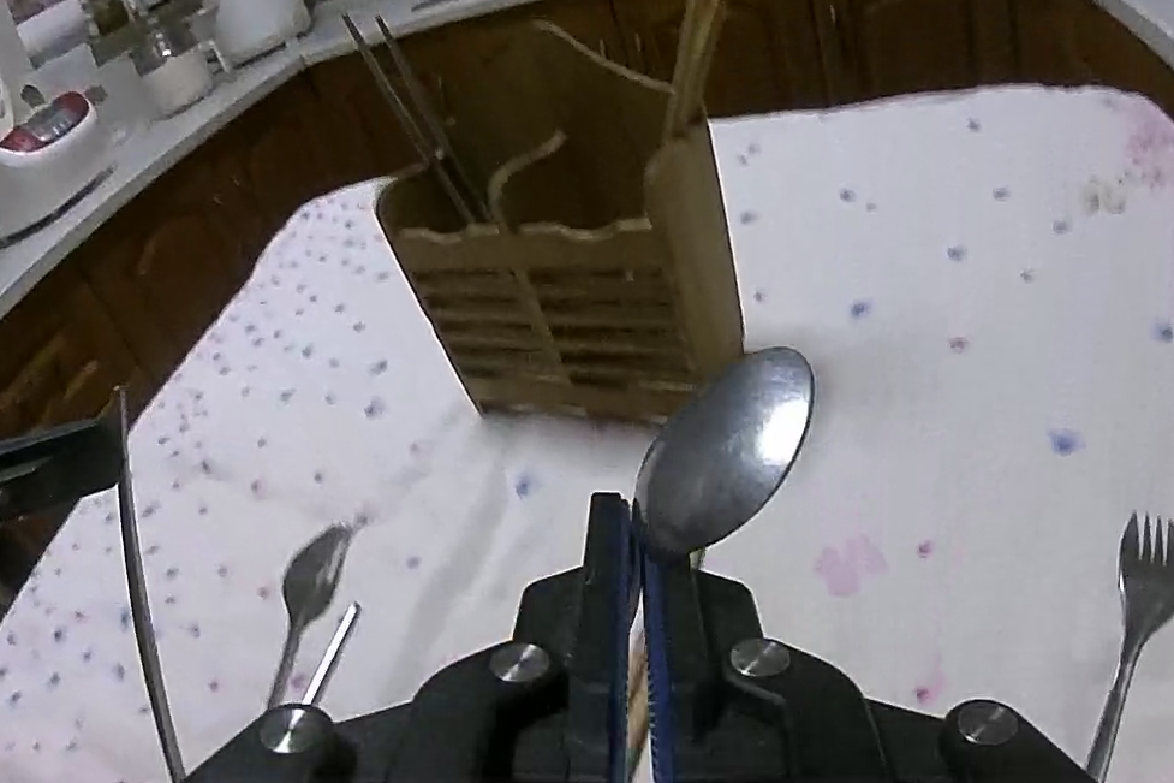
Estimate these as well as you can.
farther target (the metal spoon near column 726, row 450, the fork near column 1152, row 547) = the fork
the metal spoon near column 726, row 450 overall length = 36 millimetres
